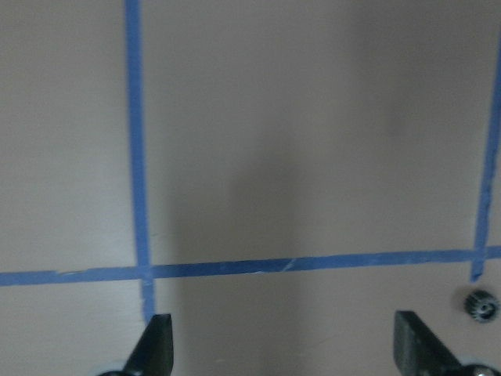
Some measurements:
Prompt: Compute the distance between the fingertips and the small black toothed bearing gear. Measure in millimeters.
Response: 194

